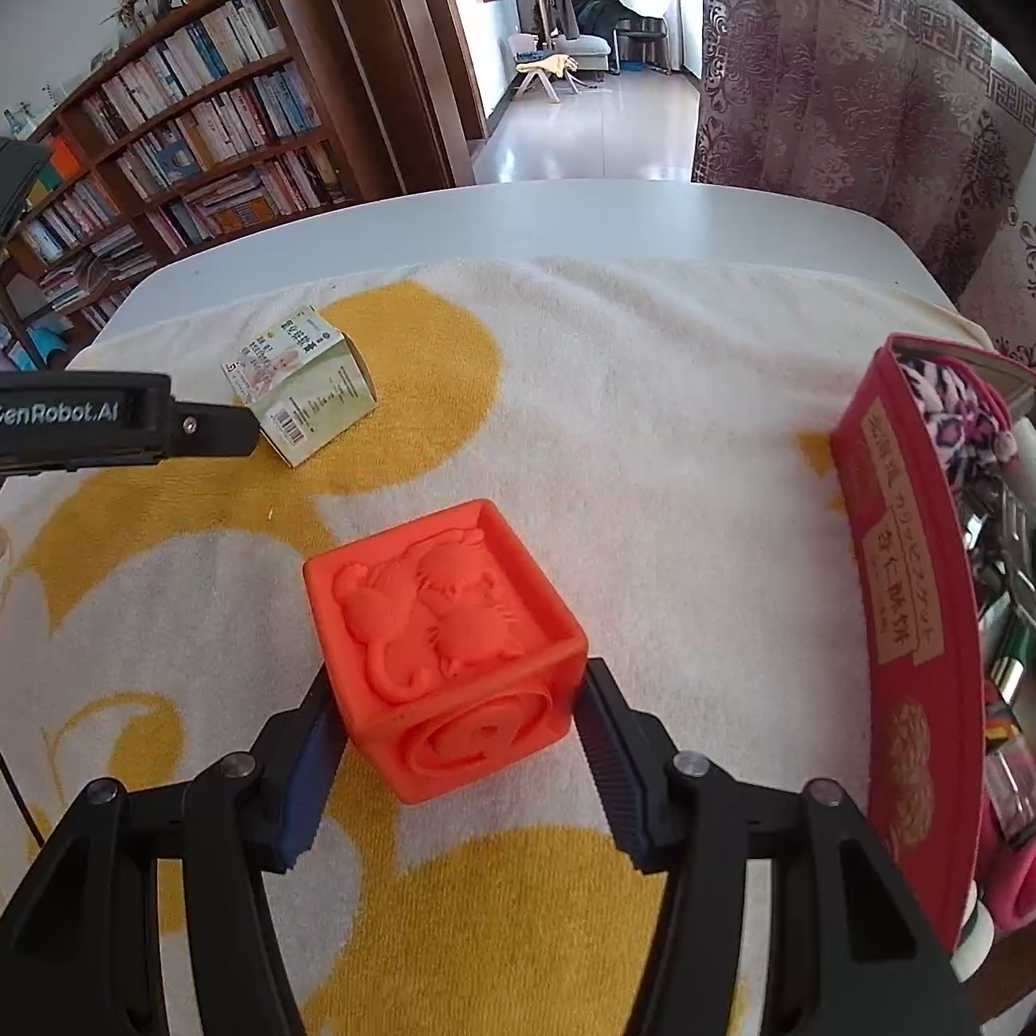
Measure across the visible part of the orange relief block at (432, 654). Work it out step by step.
Actual size ≈ 5.2 cm
Endpoints: (334, 692), (564, 603)
Apparent size = √((564 − 334)² + (692 − 603)²) = 247 px
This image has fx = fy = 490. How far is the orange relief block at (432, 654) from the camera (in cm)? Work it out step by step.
Distance from the camera = focal length × actual size / apparent size = 490 × 5.2 / 247 = 10.3 cm
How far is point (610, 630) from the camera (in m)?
0.153
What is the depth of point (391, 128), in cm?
94.7
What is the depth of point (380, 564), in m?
0.120
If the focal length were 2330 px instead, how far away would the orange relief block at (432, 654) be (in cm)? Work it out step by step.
Distance from the camera = focal length × actual size / apparent size = 2330 × 5.2 / 247 = 49.1 cm
